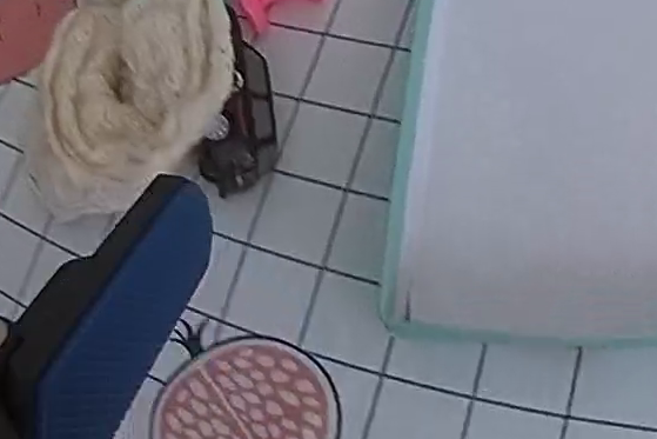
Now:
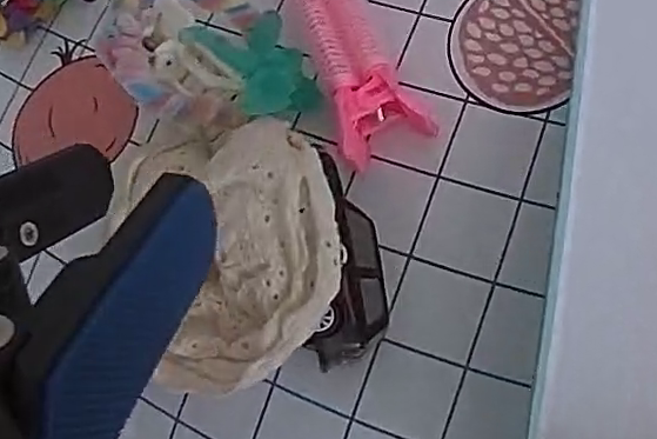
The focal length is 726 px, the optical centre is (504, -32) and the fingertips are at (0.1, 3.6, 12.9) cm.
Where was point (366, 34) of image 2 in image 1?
out of view
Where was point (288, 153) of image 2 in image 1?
out of view
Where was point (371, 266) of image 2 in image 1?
[263, 93]
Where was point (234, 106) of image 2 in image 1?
out of view
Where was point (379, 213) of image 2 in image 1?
[272, 58]
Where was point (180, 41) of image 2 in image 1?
out of view
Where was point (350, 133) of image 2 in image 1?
out of view
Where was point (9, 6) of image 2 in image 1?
out of view
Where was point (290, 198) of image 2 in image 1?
[193, 13]
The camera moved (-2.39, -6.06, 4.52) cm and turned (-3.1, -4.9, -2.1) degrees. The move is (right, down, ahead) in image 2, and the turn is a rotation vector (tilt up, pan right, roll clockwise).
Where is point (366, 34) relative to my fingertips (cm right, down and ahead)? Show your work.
In image 1: out of view, so can't triangulate
Depth by eye ≈ 24.3 cm
Right of the camera = (x − centre x) × depth ÷ focal length = (366 − 504) × 24.3 ÷ 726 = -4.6 cm
Down from the camera = (y − centre y) × depth ÷ focal length = (34 − (-32)) × 24.3 ÷ 726 = 2.2 cm
From the fingertips = (right, down, depth) − fingertips = (-4.6, 2.2, 24.3) − (0.1, 3.6, 12.9) = (-4.7, -1.4, 11.4) cm
Would closing now pinch that exact spot? no
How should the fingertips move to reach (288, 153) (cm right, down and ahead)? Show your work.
In image 1: out of view, so can't triangulate
Depth by eye ≈ 18.3 cm
Right of the camera ≈ -5.7 cm
Down from the camera ≈ 4.9 cm
From the fingertips = (right, down, depth) − fingertips = (-5.7, 4.9, 18.3) − (0.1, 3.6, 12.9) = (-5.8, 1.3, 5.4) cm
Would closing now pinch that exact spot? no
